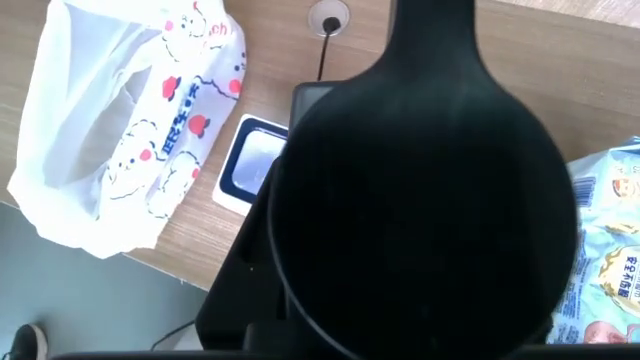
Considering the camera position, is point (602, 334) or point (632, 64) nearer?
point (602, 334)

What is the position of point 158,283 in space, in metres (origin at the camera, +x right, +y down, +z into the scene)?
(-0.561, 0.371, 1.147)

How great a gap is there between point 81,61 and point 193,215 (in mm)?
257

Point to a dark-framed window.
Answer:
(250, 164)

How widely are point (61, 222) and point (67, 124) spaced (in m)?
0.140

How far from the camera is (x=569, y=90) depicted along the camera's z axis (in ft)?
1.427

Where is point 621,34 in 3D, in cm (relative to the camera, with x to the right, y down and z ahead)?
(41.8, -19.8, 44.4)

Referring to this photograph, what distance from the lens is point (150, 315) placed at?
112.6 cm

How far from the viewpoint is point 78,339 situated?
3.681ft

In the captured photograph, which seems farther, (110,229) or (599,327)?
(110,229)

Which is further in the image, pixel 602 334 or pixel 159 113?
pixel 159 113

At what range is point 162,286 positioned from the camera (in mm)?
1144

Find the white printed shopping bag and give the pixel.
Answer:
(131, 130)

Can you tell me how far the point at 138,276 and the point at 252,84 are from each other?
3.247 feet

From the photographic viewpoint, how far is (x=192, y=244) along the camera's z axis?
16.78 inches

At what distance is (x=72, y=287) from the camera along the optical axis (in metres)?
1.158

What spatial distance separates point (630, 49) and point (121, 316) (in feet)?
4.799

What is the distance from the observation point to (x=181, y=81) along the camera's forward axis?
1.287ft

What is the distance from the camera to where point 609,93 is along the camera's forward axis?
1.406 ft
